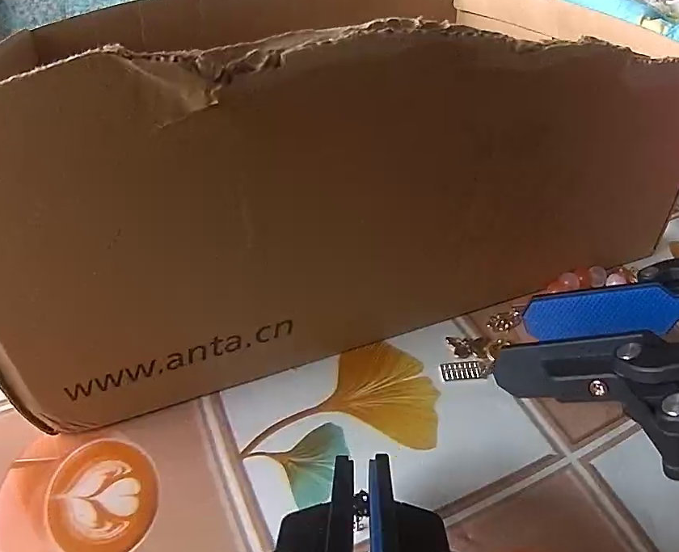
Input: Can you tell me which is farther away, pixel (589, 89) or pixel (678, 229)?
Output: Seen from the camera, of pixel (589, 89) and pixel (678, 229) the further one is pixel (678, 229).
Input: Depth estimate for pixel (201, 372), please. Use mm.
Output: The depth of pixel (201, 372) is 154 millimetres.
Input: farther from camera: pixel (411, 2) than pixel (613, 475)?
Output: yes
Input: Less than 200 millimetres between the lens and pixel (129, 118)?
Output: yes
Input: Depth of pixel (600, 303) from the viewer (mm)?
Output: Pixel (600, 303) sits 146 millimetres from the camera.
